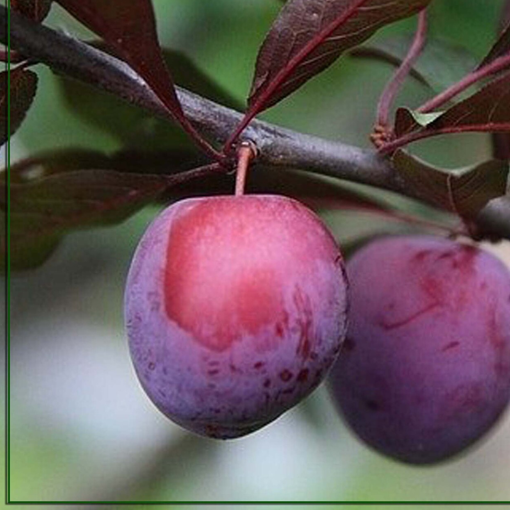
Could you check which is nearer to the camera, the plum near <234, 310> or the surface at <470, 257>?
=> the plum near <234, 310>
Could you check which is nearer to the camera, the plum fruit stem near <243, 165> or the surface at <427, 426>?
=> the plum fruit stem near <243, 165>
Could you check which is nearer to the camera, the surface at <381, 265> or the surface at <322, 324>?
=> the surface at <322, 324>
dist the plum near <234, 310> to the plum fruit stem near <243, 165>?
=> 2.7 centimeters
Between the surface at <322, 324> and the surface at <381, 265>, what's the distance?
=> 7.9 centimeters
